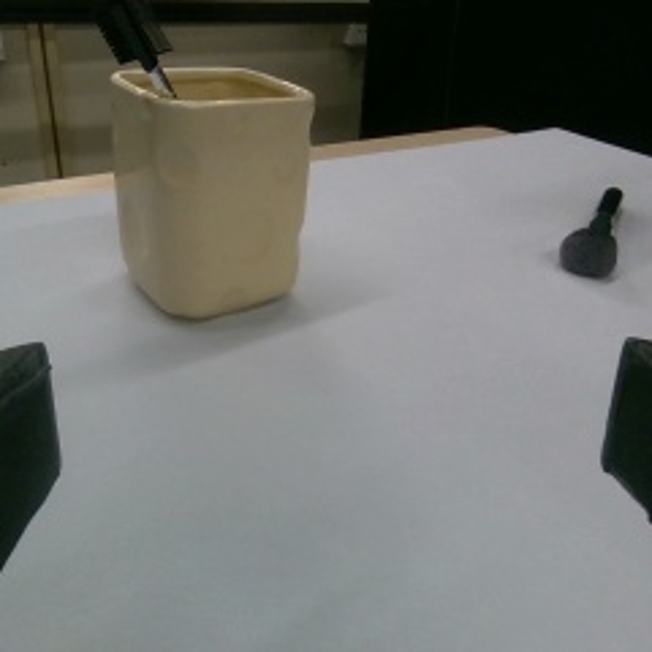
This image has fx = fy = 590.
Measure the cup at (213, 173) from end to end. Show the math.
Physical span ≈ 13.5 cm
Edge pixels: (213, 69), (213, 316)
Span in pixels = 316 - 69 = 247 px
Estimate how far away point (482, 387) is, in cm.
27.3
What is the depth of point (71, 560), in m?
0.18
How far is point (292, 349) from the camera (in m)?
0.29
